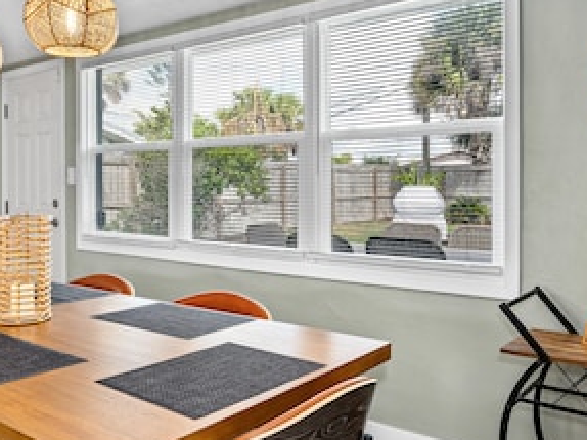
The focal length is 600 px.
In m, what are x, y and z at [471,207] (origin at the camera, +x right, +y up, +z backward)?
(0.77, 0.06, -2.80)

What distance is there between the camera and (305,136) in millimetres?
3212

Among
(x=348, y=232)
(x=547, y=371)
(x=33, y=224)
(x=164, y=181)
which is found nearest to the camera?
(x=33, y=224)

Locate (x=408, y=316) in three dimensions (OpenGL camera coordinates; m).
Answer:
(0.51, -0.44, -2.90)

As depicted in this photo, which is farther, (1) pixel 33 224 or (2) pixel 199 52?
(2) pixel 199 52

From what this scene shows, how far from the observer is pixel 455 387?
9.17 ft

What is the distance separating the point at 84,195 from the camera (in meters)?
4.25

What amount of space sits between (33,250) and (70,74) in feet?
8.90

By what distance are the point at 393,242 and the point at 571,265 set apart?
77 cm

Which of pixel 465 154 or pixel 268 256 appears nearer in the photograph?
pixel 465 154

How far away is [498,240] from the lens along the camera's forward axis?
107 inches

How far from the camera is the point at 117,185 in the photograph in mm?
4154

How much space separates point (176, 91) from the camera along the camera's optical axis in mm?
3737

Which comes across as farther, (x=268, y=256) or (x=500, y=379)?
(x=268, y=256)

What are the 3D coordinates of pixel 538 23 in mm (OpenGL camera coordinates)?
(982, 808, -2548)

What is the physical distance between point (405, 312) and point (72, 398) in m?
1.88

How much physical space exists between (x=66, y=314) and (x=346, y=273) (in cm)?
144

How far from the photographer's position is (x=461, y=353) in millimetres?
2777

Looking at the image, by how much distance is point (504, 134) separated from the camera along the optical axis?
265 centimetres

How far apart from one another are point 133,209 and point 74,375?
2707 millimetres

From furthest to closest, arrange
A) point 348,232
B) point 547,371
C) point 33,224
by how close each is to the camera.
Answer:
point 348,232 > point 547,371 > point 33,224

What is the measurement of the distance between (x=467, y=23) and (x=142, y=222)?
2387 mm

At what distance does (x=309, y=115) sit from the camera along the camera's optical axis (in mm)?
3192
